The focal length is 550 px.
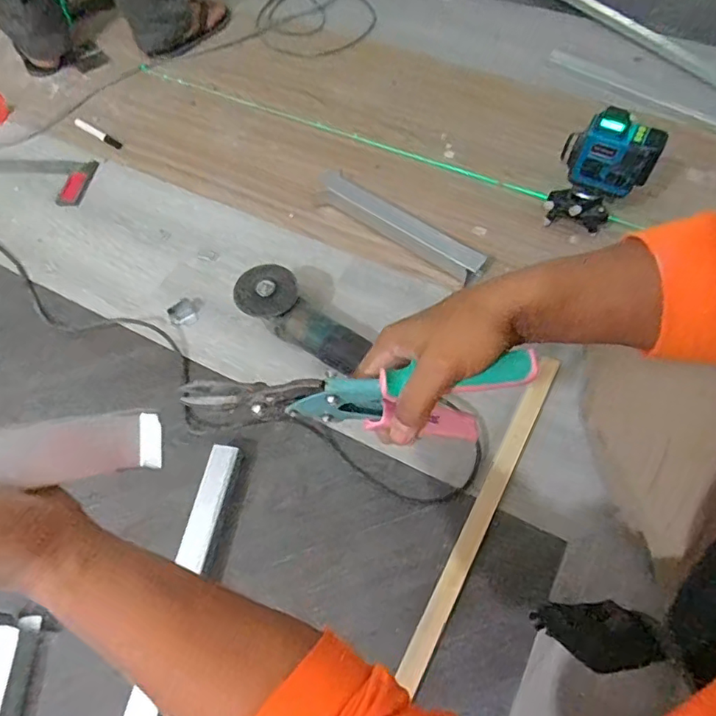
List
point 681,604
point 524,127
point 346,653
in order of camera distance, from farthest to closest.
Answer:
point 524,127 > point 681,604 > point 346,653

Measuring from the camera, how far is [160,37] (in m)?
1.236

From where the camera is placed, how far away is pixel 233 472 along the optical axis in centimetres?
74.1

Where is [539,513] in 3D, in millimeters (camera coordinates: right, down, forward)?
(241, 205, 732)

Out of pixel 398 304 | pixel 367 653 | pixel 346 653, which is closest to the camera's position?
pixel 346 653

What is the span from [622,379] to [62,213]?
1.009 meters

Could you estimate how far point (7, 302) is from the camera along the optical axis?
3.075 ft

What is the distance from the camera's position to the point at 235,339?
870 mm

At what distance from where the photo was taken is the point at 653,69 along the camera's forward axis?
1132mm

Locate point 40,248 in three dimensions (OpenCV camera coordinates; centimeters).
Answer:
(-57.5, -19.9, 98.6)

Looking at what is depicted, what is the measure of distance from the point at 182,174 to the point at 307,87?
0.339 m

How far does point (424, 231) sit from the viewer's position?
929 mm

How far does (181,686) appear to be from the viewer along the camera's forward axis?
32.5 cm

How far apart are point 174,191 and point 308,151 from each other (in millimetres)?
274

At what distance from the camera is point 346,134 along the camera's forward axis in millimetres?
1096

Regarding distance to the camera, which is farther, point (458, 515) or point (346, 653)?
point (458, 515)

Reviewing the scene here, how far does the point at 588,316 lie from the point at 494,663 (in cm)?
48.1

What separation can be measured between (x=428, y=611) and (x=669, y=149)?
3.137ft

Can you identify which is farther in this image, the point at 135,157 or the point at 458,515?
the point at 135,157

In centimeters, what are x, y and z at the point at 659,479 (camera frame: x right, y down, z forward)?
(24.3, 9.7, 44.2)

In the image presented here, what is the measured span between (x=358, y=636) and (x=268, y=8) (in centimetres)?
144.6

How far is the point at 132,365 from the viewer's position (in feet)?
2.842

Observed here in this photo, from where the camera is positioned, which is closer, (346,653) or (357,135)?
(346,653)
